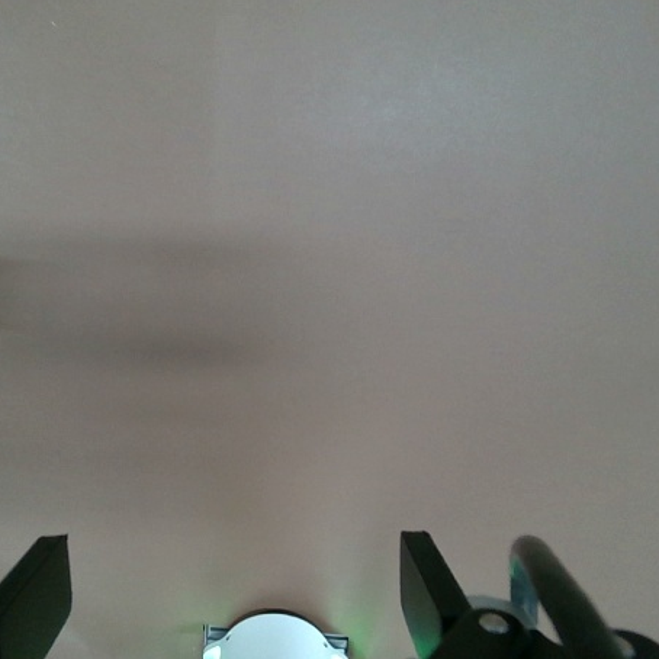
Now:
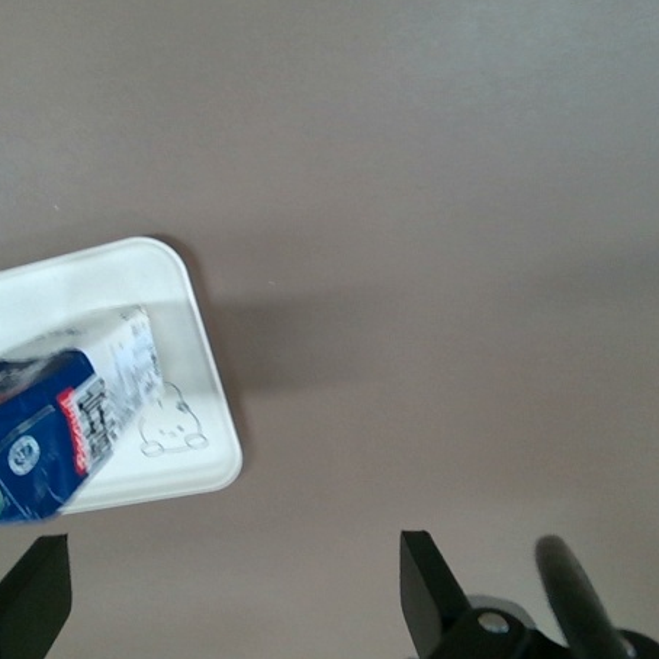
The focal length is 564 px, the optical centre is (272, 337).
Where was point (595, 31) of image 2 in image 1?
[225, 140]
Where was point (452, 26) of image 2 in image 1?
[138, 109]
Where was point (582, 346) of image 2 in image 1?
[199, 343]
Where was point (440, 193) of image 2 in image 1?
[118, 215]
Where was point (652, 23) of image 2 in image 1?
[257, 146]
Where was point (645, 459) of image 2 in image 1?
[233, 432]
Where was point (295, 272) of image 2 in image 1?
[13, 242]
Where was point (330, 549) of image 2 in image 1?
[11, 455]
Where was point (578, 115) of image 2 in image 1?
[210, 189]
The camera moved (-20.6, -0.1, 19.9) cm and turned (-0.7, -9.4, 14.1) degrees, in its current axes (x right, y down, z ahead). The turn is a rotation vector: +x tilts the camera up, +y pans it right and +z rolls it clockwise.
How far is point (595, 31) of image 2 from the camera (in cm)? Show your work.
Same point in image 1: (225, 140)
Lens distortion: small
Without the rotation = (225, 140) rotated by (0.7, 9.4, -14.1) degrees = (269, 140)
Shift in x = 269 − 595 = -326 px
Pixels from centre = 269 − 272 = -3 px
Depth = (focal length × move right − pixels from centre × move ahead) ÷ shift = (564 × (-20.6) − (-3) × 19.9) ÷ (-326) = (-11618.4 − (-59.7)) ÷ (-326) = -11558.7 ÷ (-326) = 35.5 cm
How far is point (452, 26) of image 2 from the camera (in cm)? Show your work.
Same point in image 1: (138, 109)
Lens distortion: small
Without the rotation = (138, 109) rotated by (0.7, 9.4, -14.1) degrees = (181, 136)
Shift in x = 181 − 452 = -271 px
Pixels from centre = 181 − 272 = -91 px
Depth = (focal length × move right − pixels from centre × move ahead) ÷ shift = (564 × (-20.6) − (-91) × 19.9) ÷ (-271) = (-11618.4 − (-1810.9)) ÷ (-271) = -9807.5 ÷ (-271) = 36.2 cm
